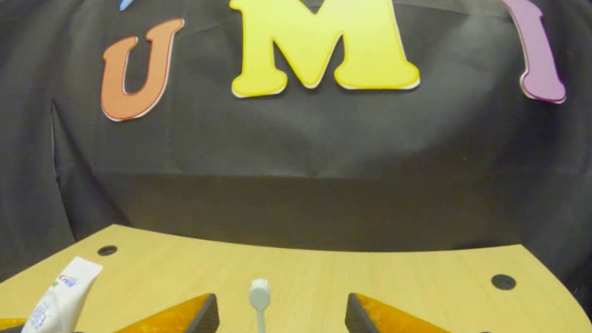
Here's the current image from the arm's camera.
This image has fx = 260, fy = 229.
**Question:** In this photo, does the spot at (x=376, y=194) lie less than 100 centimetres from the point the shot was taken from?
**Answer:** yes

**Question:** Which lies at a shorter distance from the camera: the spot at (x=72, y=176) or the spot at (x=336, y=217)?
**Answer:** Comparing how far the spot at (x=72, y=176) and the spot at (x=336, y=217) are from the camera, the nearer is the spot at (x=336, y=217).

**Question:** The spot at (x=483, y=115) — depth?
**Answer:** The spot at (x=483, y=115) is at a depth of 34.4 centimetres.

